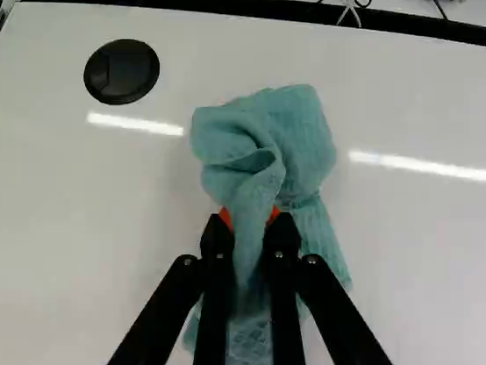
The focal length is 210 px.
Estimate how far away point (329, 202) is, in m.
0.213
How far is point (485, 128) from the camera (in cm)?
23.2
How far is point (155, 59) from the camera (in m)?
0.246
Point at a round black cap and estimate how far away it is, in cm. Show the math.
Pixel: (122, 72)
Edges: (83, 71), (159, 71)
Apparent size = 159 - 83 = 76 px
Actual size ~ 8.9 cm
Depth = focal length * actual size / apparent size = 210 * 8.9 / 76 = 24.6 cm
